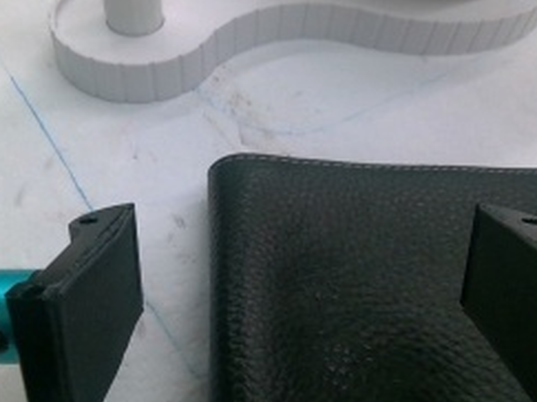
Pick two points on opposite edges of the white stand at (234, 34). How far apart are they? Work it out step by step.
Physical size: about 19.6 cm
Endpoints: (51, 34), (527, 34)
Size in the image = 527 - 51 = 476 px
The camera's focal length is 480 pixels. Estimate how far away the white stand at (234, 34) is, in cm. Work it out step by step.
Distance = focal length * physical size / size in the image = 480 * 19.6 / 476 = 19.8 cm
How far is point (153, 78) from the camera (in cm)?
16.4
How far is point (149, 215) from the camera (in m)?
0.143
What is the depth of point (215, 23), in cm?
17.6
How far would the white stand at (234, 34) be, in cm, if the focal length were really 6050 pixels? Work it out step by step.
Distance = focal length * physical size / size in the image = 6050 * 19.6 / 476 = 249.1 cm
